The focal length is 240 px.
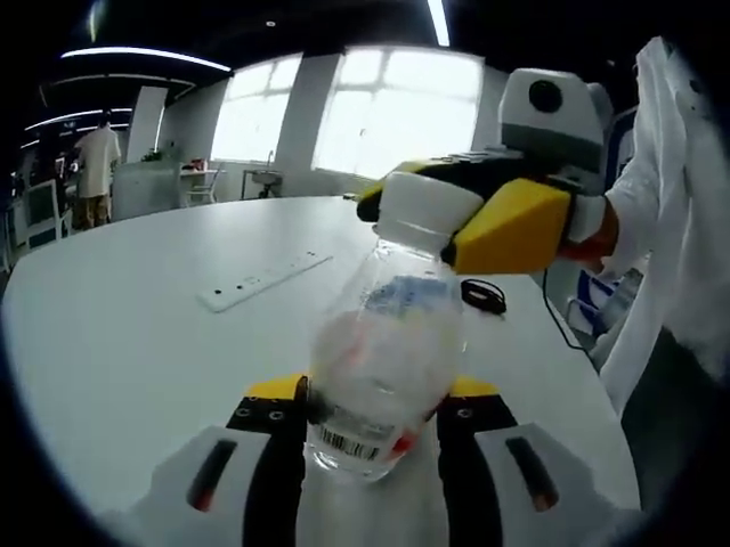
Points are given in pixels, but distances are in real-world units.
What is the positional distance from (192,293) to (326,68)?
324.0 centimetres

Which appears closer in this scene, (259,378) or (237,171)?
(259,378)

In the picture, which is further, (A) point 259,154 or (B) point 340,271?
(A) point 259,154

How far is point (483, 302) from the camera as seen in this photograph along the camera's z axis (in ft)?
1.34

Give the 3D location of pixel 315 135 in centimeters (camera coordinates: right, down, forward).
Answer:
(-68.9, -164.6, 250.8)

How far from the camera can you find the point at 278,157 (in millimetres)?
2762

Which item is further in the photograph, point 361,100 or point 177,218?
point 361,100

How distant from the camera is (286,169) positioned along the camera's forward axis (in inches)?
108.94

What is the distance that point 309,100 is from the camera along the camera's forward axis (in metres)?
2.38

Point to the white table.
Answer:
(126, 342)

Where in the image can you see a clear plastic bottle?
[382,370]

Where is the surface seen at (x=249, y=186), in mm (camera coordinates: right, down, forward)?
(-1671, -1156, 2808)

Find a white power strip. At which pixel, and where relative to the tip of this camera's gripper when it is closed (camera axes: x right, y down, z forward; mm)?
(265,279), offset (-159, -38, 213)

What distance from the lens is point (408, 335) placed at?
73 millimetres

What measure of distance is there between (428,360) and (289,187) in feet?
10.40

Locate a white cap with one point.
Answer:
(424, 209)

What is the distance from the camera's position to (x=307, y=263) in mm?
426

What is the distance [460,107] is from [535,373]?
2593 mm

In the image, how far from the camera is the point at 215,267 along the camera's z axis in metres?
0.33

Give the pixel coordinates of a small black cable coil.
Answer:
(484, 296)

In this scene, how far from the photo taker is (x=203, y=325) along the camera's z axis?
0.21 meters

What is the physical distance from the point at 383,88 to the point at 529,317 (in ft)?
9.12
